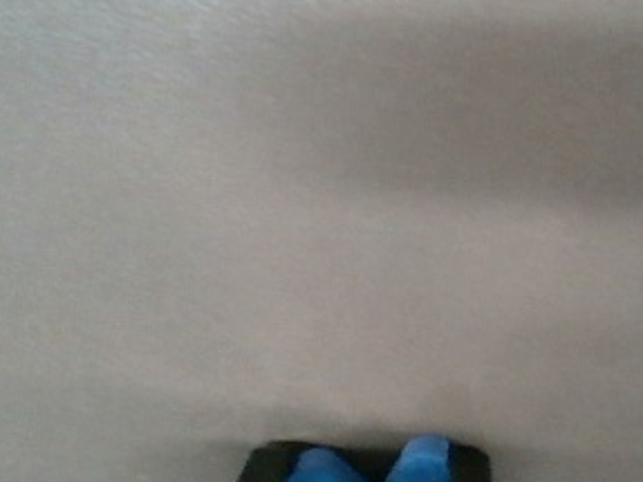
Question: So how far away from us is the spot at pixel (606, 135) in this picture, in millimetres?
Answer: 138 millimetres

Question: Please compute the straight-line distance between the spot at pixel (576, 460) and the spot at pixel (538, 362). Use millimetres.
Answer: 20 millimetres

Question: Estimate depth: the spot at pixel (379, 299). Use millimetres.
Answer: 152 millimetres

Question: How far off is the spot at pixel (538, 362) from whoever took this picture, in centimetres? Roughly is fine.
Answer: 15 centimetres

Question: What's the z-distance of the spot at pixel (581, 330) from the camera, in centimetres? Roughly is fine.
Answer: 15 centimetres

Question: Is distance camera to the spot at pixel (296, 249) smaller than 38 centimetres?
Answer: yes

